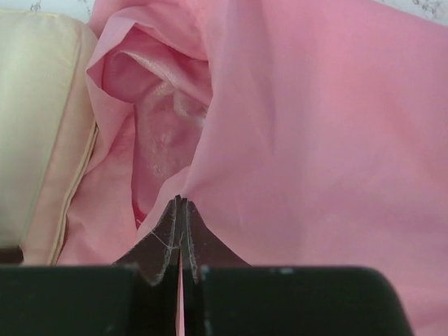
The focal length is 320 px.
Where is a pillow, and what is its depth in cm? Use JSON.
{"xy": [12, 130], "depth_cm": 21.3}
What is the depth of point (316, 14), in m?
0.208
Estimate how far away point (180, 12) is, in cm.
20.8
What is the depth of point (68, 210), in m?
0.240
